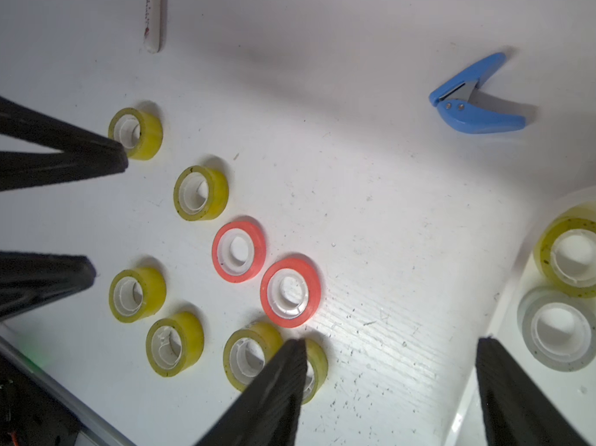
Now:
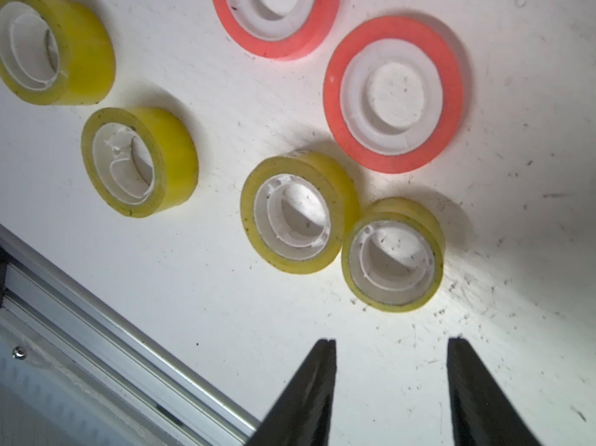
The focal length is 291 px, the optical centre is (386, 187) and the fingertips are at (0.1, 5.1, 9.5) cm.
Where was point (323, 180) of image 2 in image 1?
[260, 338]
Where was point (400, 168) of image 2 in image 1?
[296, 324]
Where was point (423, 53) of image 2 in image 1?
[298, 272]
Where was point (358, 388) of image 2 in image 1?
out of view
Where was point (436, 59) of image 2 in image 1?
[303, 273]
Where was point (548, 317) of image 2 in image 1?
[384, 393]
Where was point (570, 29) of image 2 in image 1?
[353, 252]
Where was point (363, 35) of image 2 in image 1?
[274, 268]
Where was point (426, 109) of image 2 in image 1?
[303, 294]
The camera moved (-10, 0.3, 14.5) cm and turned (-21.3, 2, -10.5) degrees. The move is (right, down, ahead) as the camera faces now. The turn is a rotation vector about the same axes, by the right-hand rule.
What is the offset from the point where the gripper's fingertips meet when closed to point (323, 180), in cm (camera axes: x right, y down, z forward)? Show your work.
Match in image 1: (260, 338)
Lens distortion: small
Without the rotation = (260, 338) rotated by (21.3, -2, 10.5) degrees = (246, 197)
Shift in x = 246 - 323 = -77 px
Pixels from centre = 246 - 386 = -140 px
Depth = (focal length · move right - pixels from centre · move ahead) / shift = (291 · (-10) - (-140) · 14.5) / (-77) = (-2910 - (-2030)) / (-77) = -880 / (-77) = 11.4 cm
Right of the camera = (x - centre x) · depth / focal length = (323 - 386) · 11.4 / 291 = -2.5 cm
Down from the camera = (y - centre y) · depth / focal length = (180 - 187) · 11.4 / 291 = -0.3 cm
From the fingertips = (right, down, depth) - fingertips = (-2.5, -0.3, 11.4) - (0.1, 5.1, 9.5) = (-2.6, -5.4, 1.9) cm
Between the fingers? no
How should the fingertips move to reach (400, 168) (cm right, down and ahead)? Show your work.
Match in image 1: (296, 324)
Lens distortion: small
Without the rotation = (296, 324) rotated by (21.3, -2, 10.5) degrees = (281, 191)
Shift in x = 281 - 400 = -119 px
Pixels from centre = 281 - 386 = -105 px
Depth = (focal length · move right - pixels from centre · move ahead) / shift = (291 · (-10) - (-105) · 14.5) / (-119) = (-2910 - (-1522.5)) / (-119) = -1387.5 / (-119) = 11.7 cm
Right of the camera = (x - centre x) · depth / focal length = (400 - 386) · 11.7 / 291 = 0.6 cm
Down from the camera = (y - centre y) · depth / focal length = (168 - 187) · 11.7 / 291 = -0.8 cm
From the fingertips = (right, down, depth) - fingertips = (0.6, -0.8, 11.7) - (0.1, 5.1, 9.5) = (0.5, -5.9, 2.2) cm
Between the fingers? no
